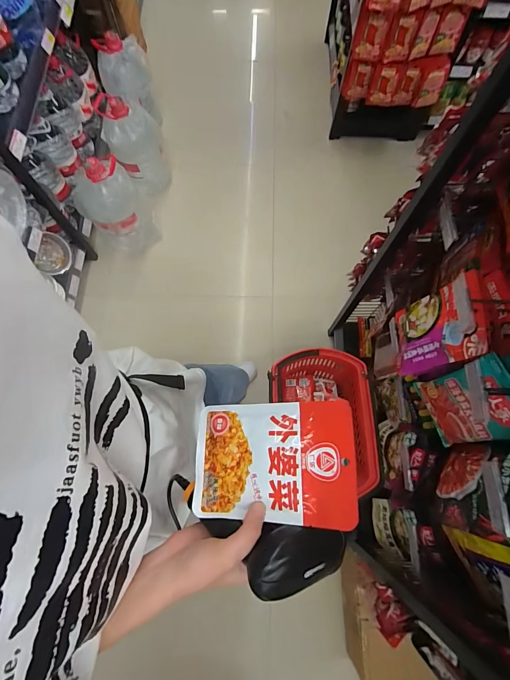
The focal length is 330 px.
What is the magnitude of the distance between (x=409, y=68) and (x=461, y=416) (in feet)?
5.081

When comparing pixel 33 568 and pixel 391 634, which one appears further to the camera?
pixel 391 634

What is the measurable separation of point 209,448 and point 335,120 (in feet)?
6.689

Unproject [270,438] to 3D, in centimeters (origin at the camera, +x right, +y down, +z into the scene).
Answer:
(1.6, 10.2, 34.3)

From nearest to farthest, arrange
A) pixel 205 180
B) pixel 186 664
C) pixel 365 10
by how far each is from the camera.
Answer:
pixel 365 10 < pixel 186 664 < pixel 205 180

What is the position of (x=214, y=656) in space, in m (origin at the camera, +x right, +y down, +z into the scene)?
(-0.174, 1.371, 1.432)

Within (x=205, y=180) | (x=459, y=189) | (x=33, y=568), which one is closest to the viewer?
(x=33, y=568)

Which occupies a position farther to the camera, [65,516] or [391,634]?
[391,634]

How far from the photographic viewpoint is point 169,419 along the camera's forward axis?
0.455 meters

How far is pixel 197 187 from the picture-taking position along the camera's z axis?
1937 mm

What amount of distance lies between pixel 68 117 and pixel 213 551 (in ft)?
6.526

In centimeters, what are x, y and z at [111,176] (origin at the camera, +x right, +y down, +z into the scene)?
(-57.0, -65.1, 131.1)

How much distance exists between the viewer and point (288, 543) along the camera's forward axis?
30.0 centimetres

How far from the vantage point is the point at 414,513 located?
85.1 centimetres

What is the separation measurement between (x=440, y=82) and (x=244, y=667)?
2.690m

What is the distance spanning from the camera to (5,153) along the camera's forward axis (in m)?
1.081

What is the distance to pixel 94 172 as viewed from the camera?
4.213ft

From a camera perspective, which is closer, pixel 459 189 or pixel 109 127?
pixel 459 189

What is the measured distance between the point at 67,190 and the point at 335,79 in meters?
1.580

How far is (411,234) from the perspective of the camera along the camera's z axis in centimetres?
81.6

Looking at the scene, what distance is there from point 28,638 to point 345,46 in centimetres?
242.1

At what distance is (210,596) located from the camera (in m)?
1.705

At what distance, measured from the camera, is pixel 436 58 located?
1.433 m
